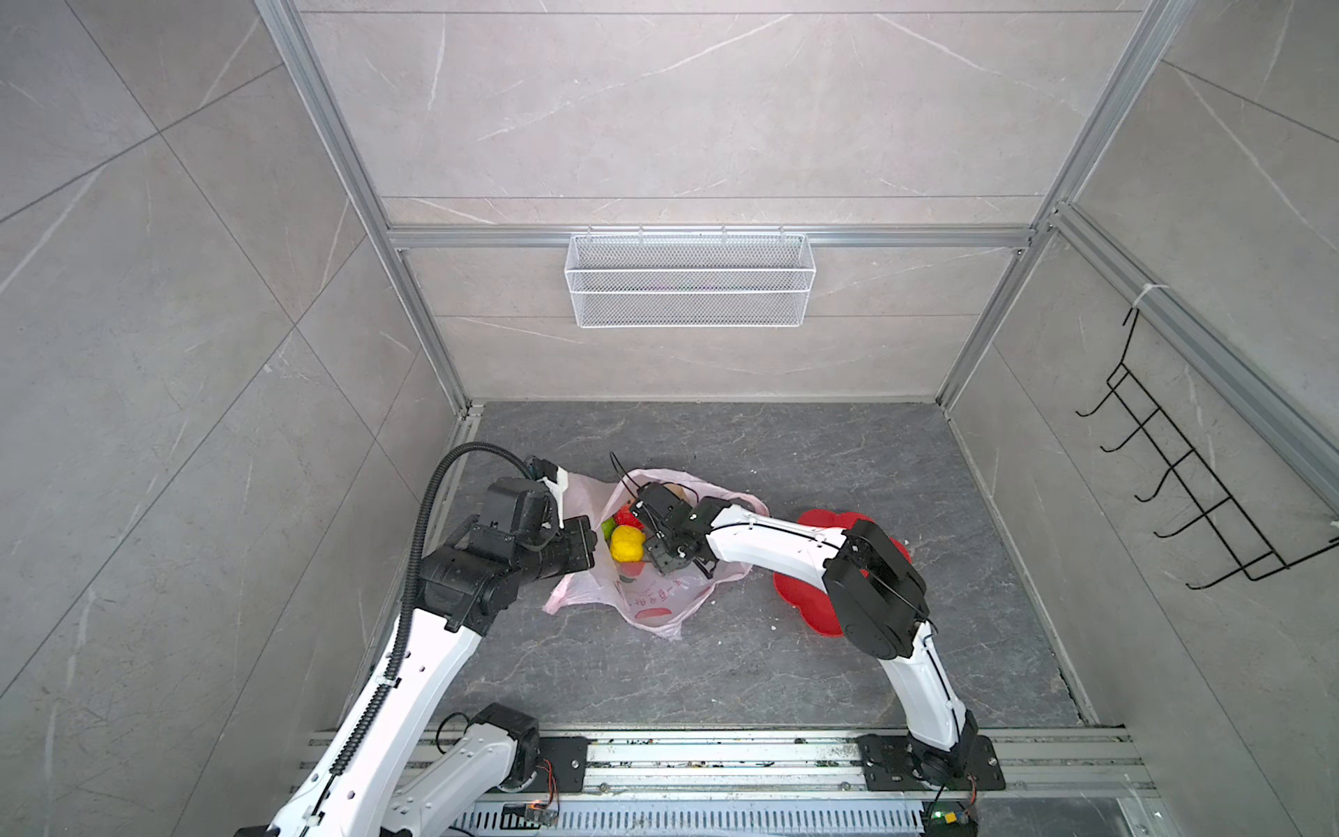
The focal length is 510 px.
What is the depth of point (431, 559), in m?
0.482
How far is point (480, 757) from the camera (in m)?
0.588
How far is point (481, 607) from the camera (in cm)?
47.2
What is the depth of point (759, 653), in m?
0.859
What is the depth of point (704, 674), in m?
0.838
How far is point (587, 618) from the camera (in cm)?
89.9
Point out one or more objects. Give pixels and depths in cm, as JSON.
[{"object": "aluminium base rail", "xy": [557, 771], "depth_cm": 74.2}]
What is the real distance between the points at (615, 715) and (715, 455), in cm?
55.3
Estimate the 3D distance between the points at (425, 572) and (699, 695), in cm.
51.9
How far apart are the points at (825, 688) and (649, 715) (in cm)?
28.6
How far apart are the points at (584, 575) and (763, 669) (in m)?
0.351
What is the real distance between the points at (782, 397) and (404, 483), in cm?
87.6
